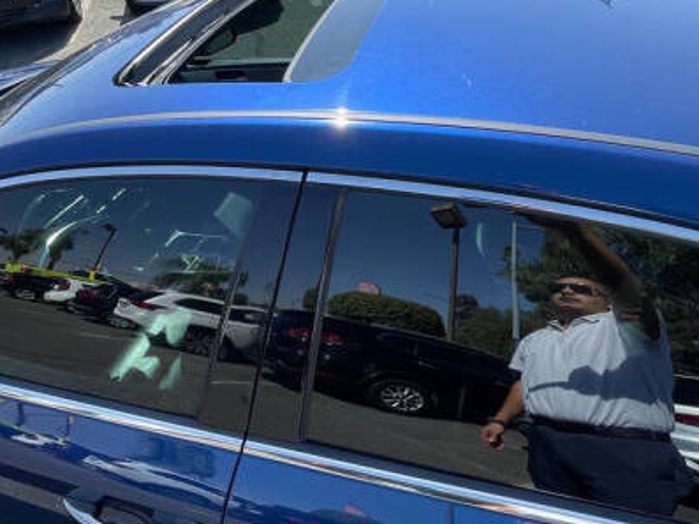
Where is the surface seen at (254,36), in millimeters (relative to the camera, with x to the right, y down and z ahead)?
(-324, -763, 2029)

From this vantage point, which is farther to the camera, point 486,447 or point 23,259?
point 23,259

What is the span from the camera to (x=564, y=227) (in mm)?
988

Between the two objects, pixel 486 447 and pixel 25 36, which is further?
pixel 25 36

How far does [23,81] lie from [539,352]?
239 cm

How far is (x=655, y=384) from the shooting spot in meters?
1.03

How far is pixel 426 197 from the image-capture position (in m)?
1.03

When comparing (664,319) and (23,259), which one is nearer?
(664,319)

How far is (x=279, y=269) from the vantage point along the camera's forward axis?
113cm

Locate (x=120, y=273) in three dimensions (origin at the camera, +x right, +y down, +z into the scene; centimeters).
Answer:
(-48, 2, 130)

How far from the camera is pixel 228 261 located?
3.85ft

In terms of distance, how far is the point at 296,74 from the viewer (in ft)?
4.10

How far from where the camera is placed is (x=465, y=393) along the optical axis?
3.55 ft

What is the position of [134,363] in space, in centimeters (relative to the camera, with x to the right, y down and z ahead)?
(-45, 20, 130)

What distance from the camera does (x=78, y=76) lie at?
4.93 ft

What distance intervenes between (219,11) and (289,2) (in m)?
0.31

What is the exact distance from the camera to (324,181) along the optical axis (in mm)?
1071

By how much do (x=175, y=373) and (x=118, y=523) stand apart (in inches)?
12.7

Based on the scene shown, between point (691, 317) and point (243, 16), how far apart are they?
1.60 metres

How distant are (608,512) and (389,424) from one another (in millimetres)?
333

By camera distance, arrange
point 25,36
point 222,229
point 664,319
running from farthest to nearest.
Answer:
point 25,36
point 222,229
point 664,319

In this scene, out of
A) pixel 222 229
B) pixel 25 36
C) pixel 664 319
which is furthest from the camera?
pixel 25 36

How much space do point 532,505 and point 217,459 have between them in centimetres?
53
